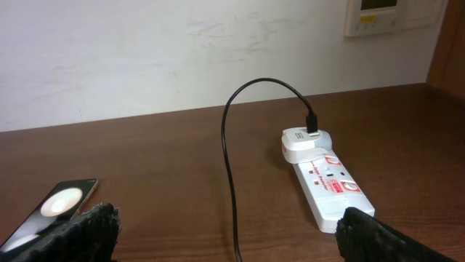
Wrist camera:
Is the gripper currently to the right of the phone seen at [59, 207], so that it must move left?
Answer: yep
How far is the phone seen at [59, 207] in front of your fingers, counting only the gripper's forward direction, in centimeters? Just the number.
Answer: 19.1
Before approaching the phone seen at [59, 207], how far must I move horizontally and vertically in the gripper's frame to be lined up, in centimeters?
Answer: left by 25.3, down by 17.4
